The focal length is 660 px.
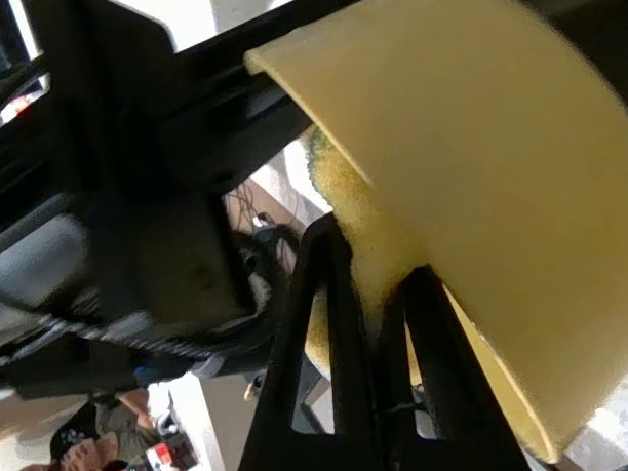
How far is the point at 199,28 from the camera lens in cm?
50.7

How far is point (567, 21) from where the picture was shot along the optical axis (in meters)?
0.350

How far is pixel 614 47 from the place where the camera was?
1.068 ft

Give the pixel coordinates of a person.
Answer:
(78, 467)

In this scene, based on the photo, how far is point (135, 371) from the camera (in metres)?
0.448

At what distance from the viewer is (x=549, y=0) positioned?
35.4 cm

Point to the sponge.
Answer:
(356,221)
